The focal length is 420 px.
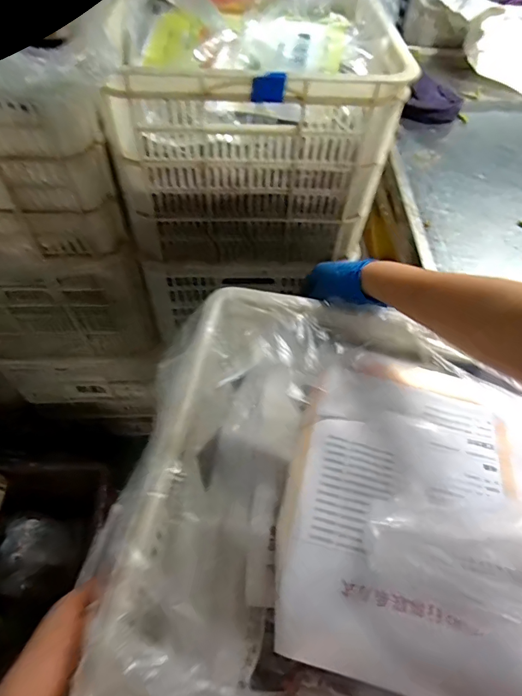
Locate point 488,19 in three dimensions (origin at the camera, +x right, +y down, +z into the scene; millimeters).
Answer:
(578, -831, 1043)

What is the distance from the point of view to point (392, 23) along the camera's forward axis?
616 millimetres

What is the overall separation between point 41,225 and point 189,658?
64.9 centimetres

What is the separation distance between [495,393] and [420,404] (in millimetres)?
90

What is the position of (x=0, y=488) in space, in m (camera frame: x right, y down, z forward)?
(-0.568, 0.308, 0.915)

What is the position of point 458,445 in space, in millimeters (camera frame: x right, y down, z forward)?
(195, 96, 413)

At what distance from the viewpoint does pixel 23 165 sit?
23.33 inches

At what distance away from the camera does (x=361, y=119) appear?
56.4cm

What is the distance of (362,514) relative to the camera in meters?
0.361

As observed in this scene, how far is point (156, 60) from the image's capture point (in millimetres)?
653

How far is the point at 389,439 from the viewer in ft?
1.333

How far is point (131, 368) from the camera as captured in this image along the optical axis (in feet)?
3.424

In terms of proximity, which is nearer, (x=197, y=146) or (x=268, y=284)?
(x=197, y=146)

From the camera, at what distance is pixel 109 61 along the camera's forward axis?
0.479m

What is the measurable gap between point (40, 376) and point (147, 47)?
787 mm

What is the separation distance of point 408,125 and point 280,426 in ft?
2.931

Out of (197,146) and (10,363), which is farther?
(10,363)

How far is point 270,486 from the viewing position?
1.273ft

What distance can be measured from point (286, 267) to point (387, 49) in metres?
0.359

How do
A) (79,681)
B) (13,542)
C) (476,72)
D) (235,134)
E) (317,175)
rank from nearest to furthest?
(79,681), (235,134), (317,175), (13,542), (476,72)

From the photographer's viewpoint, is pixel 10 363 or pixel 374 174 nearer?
pixel 374 174

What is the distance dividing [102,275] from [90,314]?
0.143m

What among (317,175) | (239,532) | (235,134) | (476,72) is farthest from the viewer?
(476,72)
